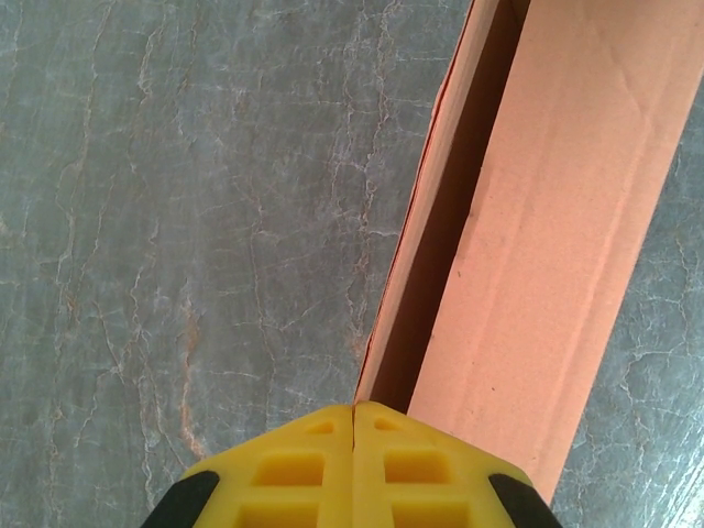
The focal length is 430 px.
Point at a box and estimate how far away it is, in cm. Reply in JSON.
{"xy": [546, 160], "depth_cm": 10.1}
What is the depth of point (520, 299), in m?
0.10
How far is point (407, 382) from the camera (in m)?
0.12
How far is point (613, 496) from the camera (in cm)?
19.6
